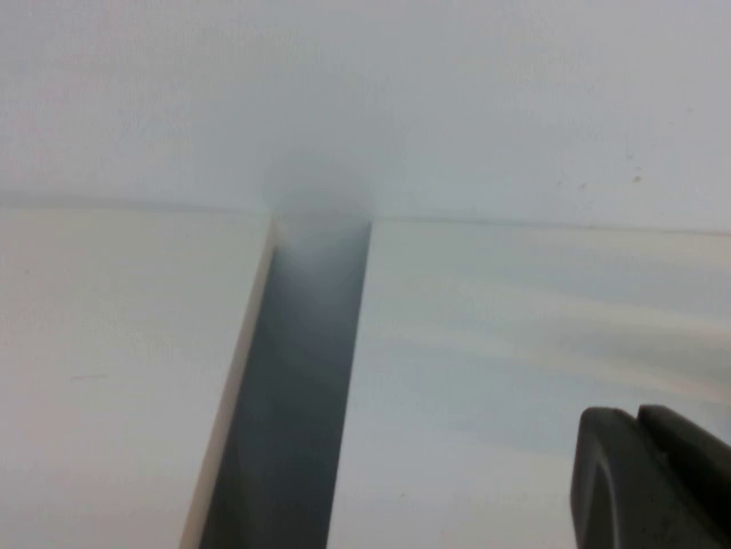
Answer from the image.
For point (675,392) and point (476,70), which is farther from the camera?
point (476,70)
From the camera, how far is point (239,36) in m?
0.591 m
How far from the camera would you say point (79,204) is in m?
0.697 m
